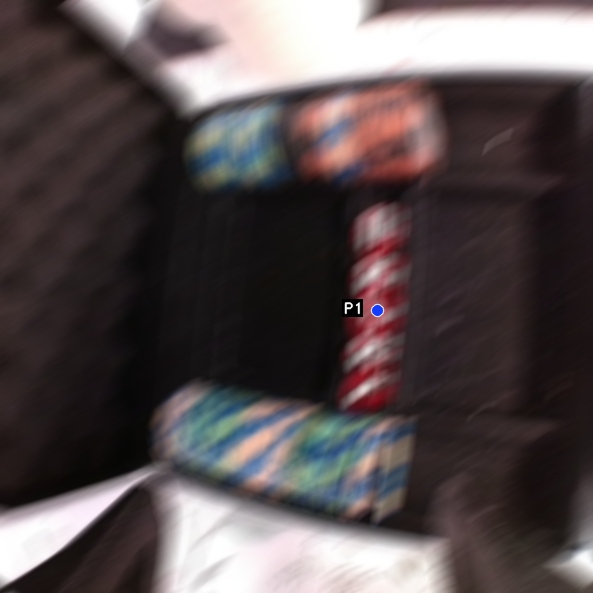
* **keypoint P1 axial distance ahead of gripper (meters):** 0.09
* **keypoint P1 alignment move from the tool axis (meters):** right: 0.03, up: 0.01
